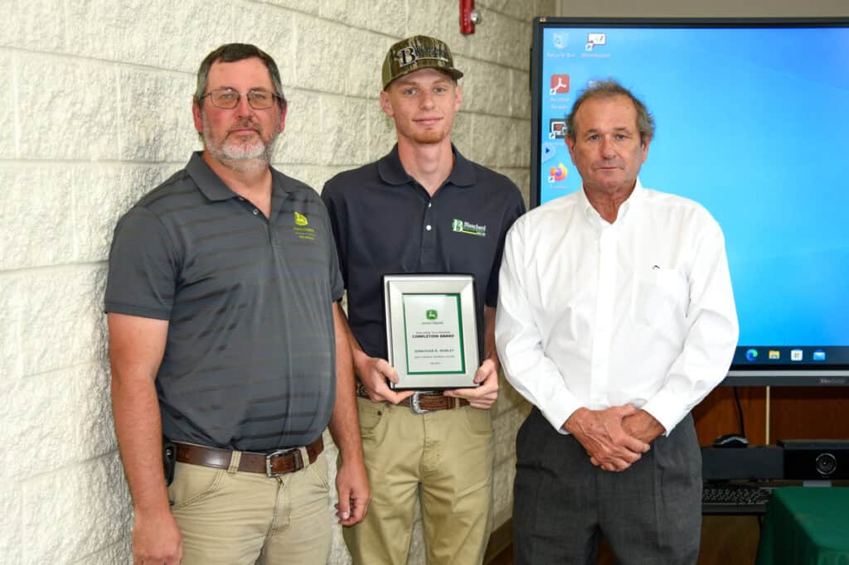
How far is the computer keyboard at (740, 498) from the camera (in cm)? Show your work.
Opposite edges: (702, 498), (768, 498)
Physical size ~ 21.1 cm
Apparent size = 768 - 702 = 66 px
Focal length ~ 900 px
Distance = focal length * physical size / apparent size = 900 * 21.1 / 66 = 287.7 cm
